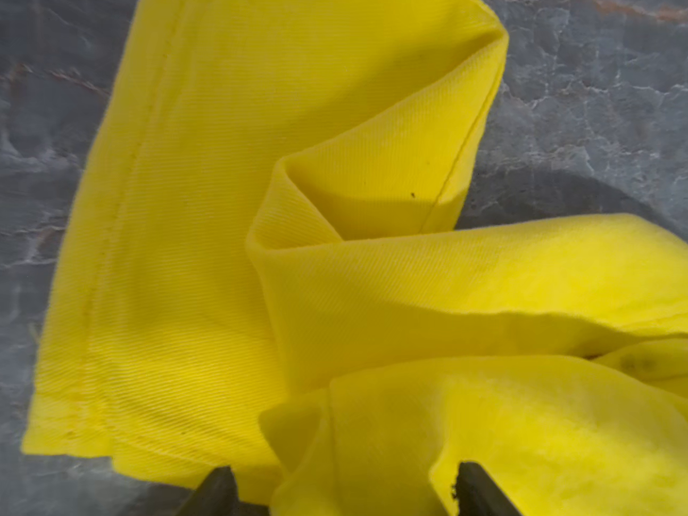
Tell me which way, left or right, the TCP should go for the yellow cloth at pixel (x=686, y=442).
right
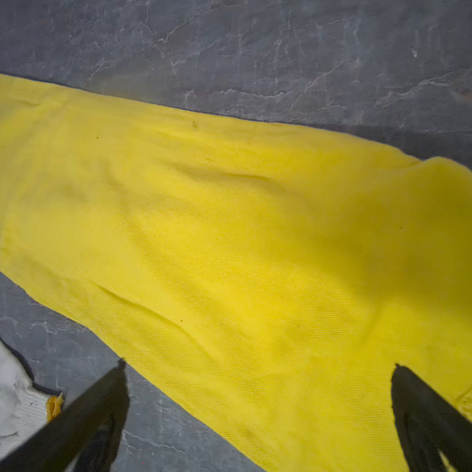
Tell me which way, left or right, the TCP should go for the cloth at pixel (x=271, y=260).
right
